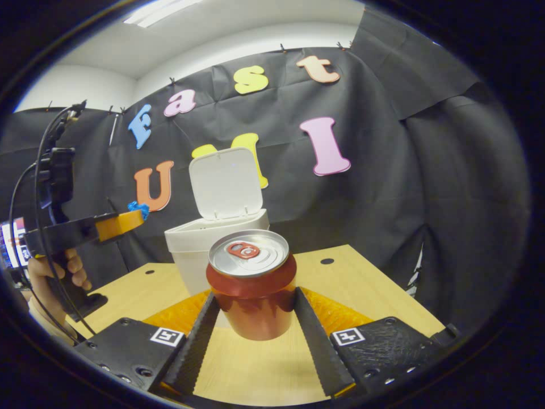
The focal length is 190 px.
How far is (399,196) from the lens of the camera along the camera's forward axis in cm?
67.9

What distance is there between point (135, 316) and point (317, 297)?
22.71 inches

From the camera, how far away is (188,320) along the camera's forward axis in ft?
0.260

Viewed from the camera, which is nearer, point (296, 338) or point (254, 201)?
point (296, 338)

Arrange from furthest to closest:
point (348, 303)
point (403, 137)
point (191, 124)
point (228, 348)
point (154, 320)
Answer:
point (191, 124)
point (403, 137)
point (348, 303)
point (228, 348)
point (154, 320)

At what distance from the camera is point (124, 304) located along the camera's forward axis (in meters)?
0.380

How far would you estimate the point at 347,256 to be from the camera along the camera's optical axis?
0.649 metres

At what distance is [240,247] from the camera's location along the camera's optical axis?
0.115 metres

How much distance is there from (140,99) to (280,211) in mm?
1405

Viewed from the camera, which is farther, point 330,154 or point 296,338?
point 330,154

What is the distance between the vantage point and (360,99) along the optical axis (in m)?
0.667

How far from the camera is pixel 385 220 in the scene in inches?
28.02

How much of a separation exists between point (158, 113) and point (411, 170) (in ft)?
4.755

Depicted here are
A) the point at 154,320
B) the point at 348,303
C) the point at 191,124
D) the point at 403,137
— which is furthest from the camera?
the point at 191,124

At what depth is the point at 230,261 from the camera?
0.337 ft

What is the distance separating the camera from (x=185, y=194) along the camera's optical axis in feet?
2.738

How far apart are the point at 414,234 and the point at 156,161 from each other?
1.409 m

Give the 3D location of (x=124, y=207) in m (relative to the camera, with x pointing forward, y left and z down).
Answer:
(0.851, 0.908, 0.006)

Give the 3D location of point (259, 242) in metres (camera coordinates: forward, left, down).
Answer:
(0.120, 0.009, 0.029)

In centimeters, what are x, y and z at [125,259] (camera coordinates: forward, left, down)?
(86.0, 97.3, 41.0)

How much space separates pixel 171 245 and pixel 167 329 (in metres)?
0.276

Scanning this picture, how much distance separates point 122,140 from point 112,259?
91.1cm

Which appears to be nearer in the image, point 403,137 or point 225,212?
point 225,212
